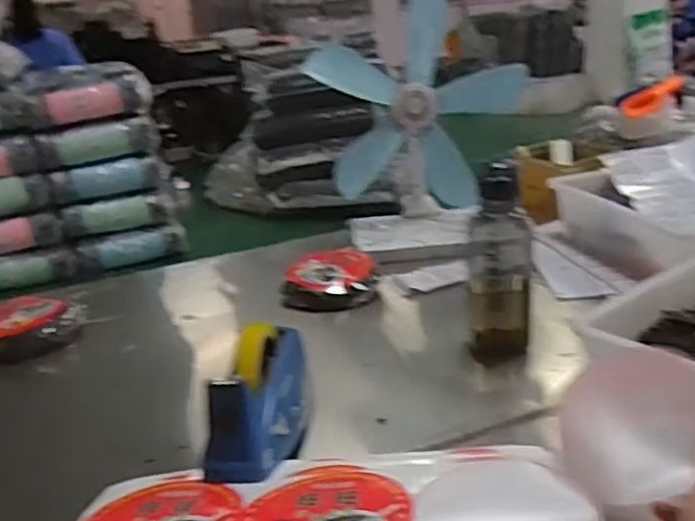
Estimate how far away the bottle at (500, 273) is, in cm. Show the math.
Edges: (499, 160), (499, 362)
Physical size ≈ 27.0 cm
Size in pixels = 362 − 160 = 202 px
Focal length ≈ 680 px
Distance = focal length × physical size / size in pixels = 680 × 27.0 / 202 = 90.9 cm
